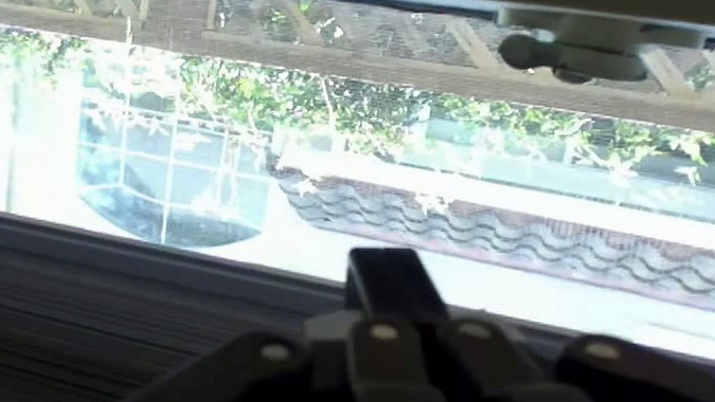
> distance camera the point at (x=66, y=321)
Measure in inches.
9.7
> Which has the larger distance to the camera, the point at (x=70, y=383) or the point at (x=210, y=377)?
point at (x=70, y=383)
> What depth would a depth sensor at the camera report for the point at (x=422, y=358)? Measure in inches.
4.9
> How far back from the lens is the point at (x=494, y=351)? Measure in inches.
5.0
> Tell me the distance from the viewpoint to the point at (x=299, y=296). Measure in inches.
9.9
